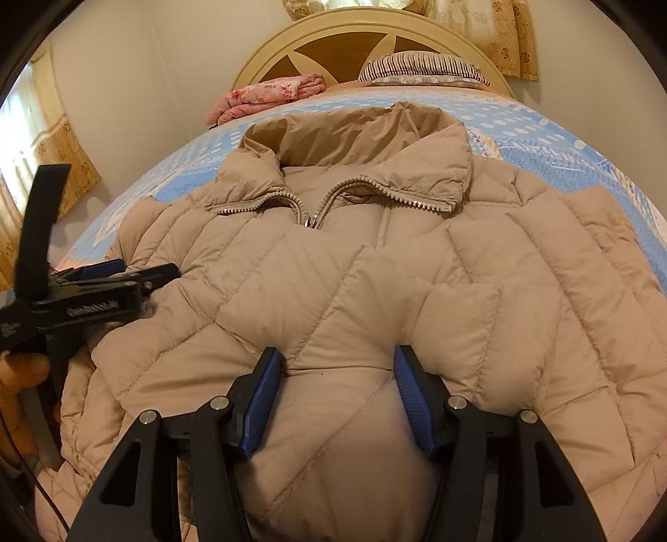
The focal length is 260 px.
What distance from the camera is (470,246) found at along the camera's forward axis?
0.402 feet

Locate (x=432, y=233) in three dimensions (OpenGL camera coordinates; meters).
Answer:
(0.057, 0.031, -0.140)

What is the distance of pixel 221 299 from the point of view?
128mm

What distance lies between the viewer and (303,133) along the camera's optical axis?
10.00 inches

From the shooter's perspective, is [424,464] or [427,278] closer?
[424,464]

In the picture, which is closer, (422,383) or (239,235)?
(422,383)

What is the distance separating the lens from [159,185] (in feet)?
1.455

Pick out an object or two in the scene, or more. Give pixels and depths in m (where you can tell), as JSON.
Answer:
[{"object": "headboard", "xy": [345, 33]}, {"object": "pillow", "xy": [421, 67]}, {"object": "bed", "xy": [562, 138]}, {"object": "folded blanket", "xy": [271, 94], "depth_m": 0.903}, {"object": "puffer jacket", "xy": [333, 274], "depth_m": 0.119}, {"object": "bedspread", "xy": [520, 124], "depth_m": 0.357}]

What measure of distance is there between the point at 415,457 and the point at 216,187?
269 mm

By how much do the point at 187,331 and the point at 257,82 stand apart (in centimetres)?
184.6

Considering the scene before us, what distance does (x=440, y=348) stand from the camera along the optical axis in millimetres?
97

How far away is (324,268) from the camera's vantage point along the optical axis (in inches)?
4.83

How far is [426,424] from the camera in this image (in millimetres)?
65

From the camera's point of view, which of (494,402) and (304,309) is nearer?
(494,402)

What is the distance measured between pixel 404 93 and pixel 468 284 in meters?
0.855

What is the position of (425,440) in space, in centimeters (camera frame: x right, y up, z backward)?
(2.7, -4.6, -6.3)

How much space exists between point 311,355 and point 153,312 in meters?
0.104

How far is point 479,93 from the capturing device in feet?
2.162
